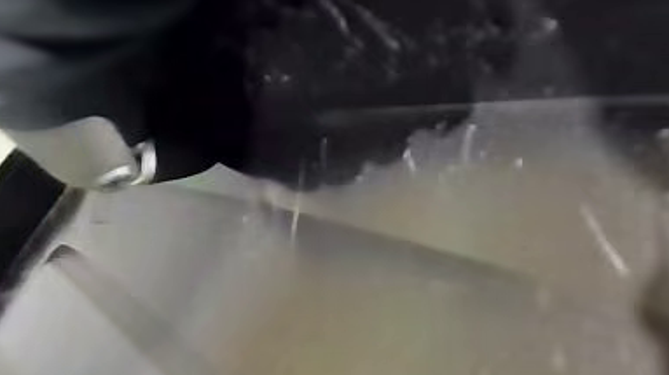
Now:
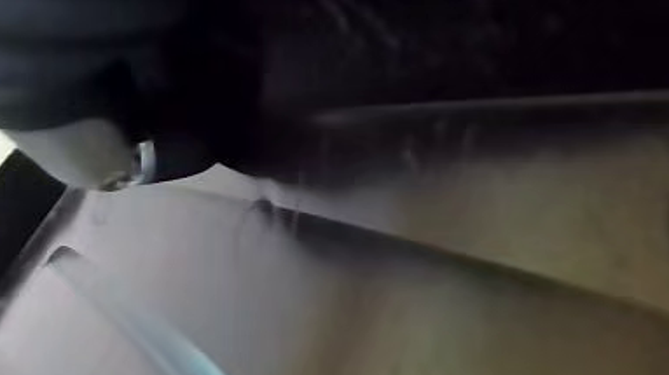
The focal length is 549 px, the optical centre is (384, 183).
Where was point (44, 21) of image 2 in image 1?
on the gripper
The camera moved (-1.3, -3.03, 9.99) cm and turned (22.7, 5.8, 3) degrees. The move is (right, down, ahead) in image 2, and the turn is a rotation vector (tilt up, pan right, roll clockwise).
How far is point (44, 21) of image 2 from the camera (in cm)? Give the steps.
In image 1: it moves with the camera, so can't triangulate
Estimated depth ≈ 10.1 cm
